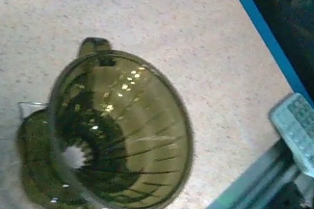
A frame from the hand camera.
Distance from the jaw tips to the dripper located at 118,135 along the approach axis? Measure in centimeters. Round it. 16
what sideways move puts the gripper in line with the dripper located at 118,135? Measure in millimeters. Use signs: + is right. -26
